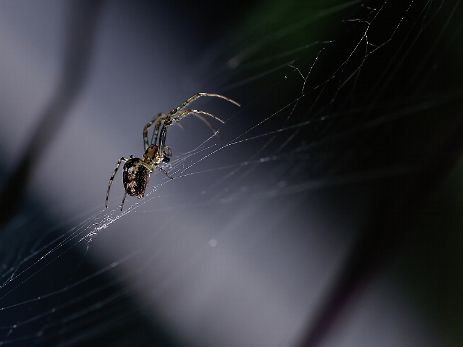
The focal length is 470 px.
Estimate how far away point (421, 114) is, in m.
0.04
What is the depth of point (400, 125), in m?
0.04
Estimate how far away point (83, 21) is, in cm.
4.9
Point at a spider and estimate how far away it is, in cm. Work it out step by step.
Location: (157, 149)
Endpoints: (105, 207), (208, 94)
Span in the image = sqrt((208 - 105)**2 + (207 - 94)**2) = 153 px
Real span ~ 1.4 cm
Depth = focal length * real span / span in the image = 470 * 1.4 / 153 = 4.3 cm
